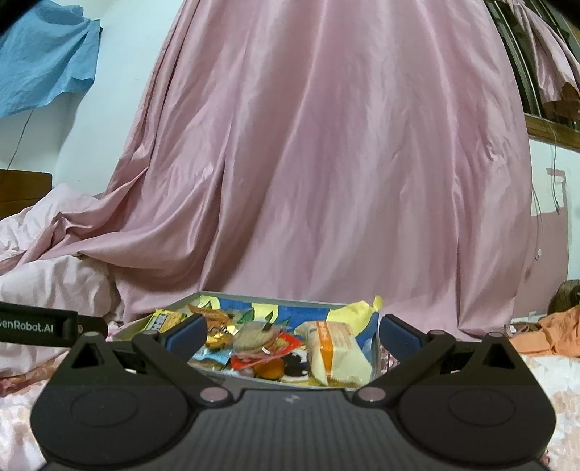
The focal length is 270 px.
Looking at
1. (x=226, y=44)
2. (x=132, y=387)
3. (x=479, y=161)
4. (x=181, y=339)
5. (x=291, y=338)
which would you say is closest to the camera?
(x=132, y=387)

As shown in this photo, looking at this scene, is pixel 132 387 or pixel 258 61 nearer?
pixel 132 387

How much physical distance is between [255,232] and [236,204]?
113 millimetres

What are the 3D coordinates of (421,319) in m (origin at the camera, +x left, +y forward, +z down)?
(-0.295, 0.554, 0.155)

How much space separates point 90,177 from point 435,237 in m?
1.262

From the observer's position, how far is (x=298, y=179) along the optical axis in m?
0.612

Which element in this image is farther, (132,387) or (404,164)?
(404,164)

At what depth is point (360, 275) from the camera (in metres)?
0.564

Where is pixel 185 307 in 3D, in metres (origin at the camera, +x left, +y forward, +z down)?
(0.206, 0.476, 0.104)

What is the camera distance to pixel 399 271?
1.831 ft

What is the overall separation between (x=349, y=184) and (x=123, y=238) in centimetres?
46.2

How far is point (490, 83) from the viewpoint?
1.355ft

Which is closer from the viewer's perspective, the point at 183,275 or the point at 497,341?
the point at 497,341

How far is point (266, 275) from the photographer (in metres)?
0.617

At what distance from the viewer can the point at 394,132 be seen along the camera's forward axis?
19.25 inches

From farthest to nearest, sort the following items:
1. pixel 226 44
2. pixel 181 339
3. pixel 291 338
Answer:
pixel 226 44
pixel 291 338
pixel 181 339

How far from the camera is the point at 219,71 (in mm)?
588

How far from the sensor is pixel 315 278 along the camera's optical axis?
577mm

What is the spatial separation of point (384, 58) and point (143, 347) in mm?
657

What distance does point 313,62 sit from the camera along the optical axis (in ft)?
1.895

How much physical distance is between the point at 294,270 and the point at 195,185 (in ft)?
0.946

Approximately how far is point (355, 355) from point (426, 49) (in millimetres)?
710

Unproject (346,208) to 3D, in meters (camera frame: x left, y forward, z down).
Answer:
(-0.108, 0.539, -0.091)
